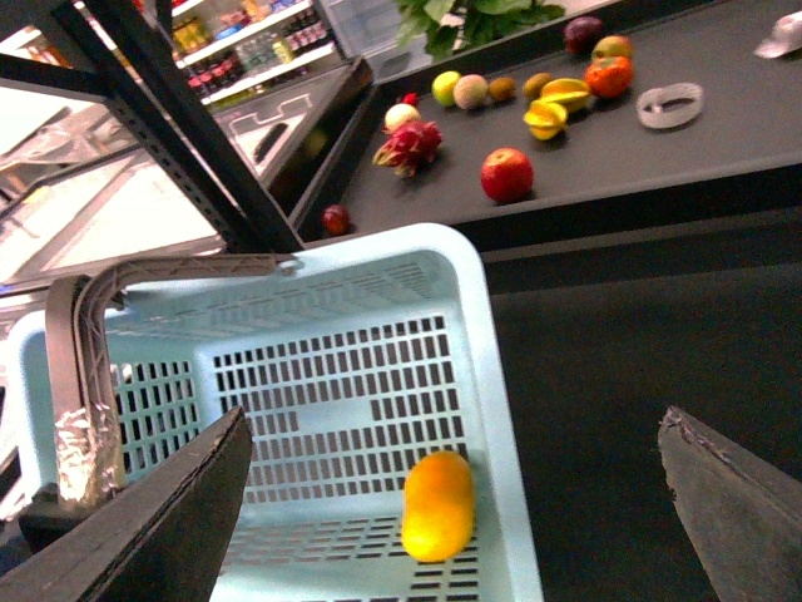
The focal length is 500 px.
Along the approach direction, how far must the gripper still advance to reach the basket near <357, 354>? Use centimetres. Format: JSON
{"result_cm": 36.4}
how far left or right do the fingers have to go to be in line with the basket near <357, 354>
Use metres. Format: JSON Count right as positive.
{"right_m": -0.056}
